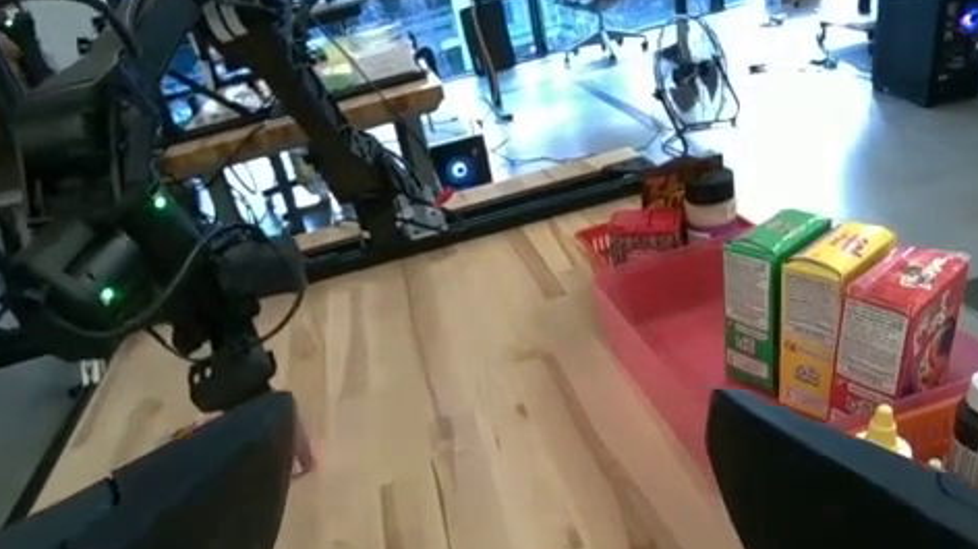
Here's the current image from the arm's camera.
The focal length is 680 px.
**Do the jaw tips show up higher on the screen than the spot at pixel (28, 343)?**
no

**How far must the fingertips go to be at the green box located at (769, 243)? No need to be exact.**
17 inches

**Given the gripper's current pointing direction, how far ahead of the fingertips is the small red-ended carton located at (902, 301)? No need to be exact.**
11 inches

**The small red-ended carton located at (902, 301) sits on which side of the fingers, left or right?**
right

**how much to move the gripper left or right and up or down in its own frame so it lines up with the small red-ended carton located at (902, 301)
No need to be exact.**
right: 10 inches, down: 3 inches

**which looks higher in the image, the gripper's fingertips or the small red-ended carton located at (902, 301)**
the small red-ended carton located at (902, 301)

